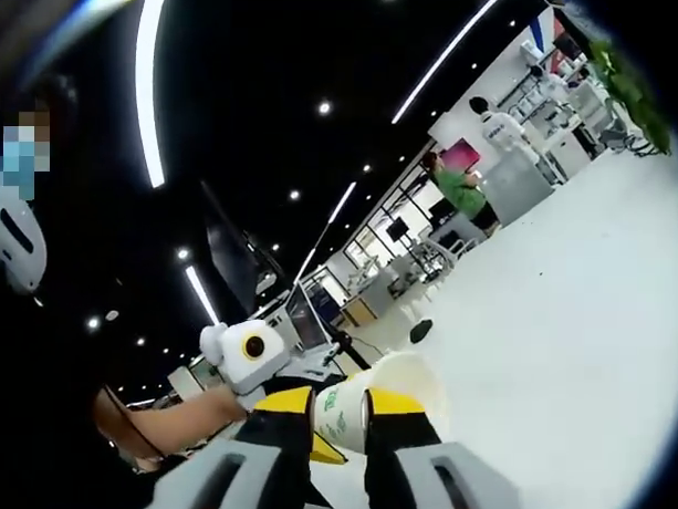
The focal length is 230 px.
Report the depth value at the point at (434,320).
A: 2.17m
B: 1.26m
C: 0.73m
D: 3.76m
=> C
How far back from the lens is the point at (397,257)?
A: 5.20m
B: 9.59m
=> A
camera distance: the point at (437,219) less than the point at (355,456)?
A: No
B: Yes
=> A
